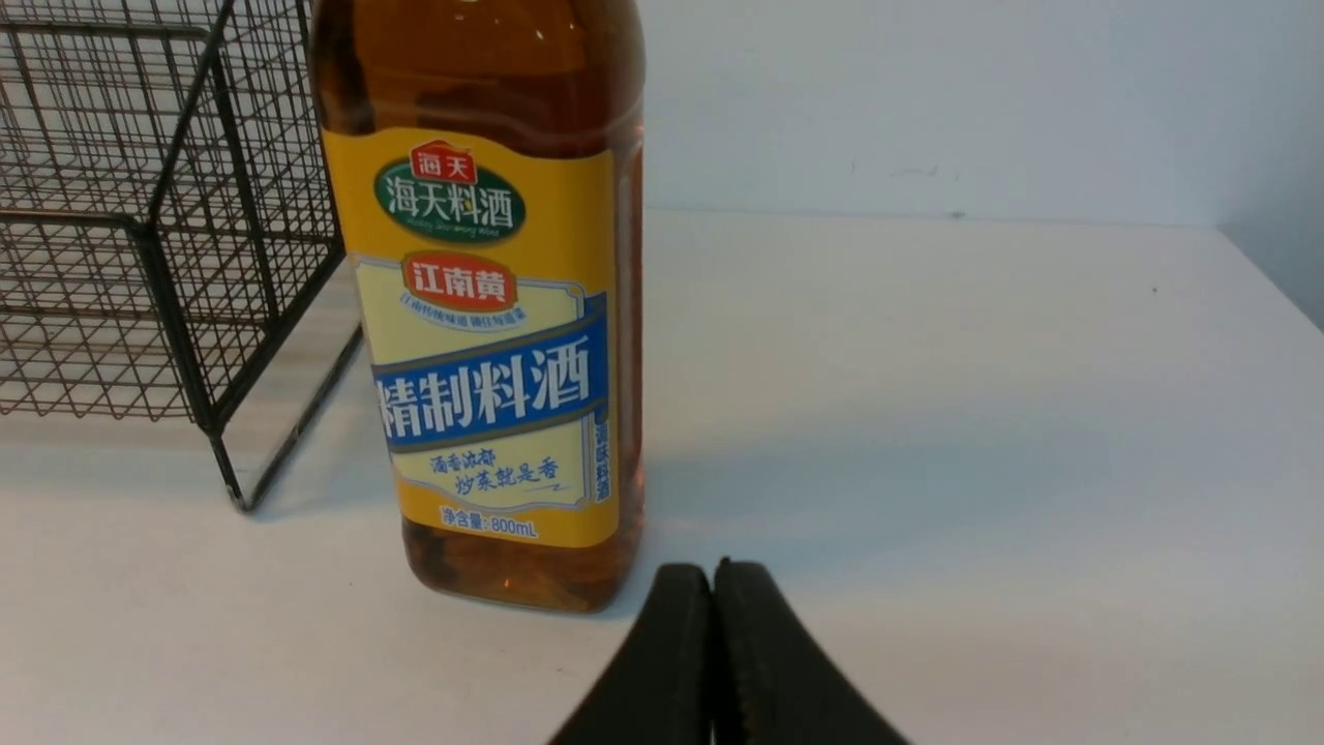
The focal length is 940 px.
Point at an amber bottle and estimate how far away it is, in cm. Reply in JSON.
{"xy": [480, 91], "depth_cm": 21.4}
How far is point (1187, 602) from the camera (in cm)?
34.0
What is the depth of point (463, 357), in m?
0.262
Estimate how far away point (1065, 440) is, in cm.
41.5
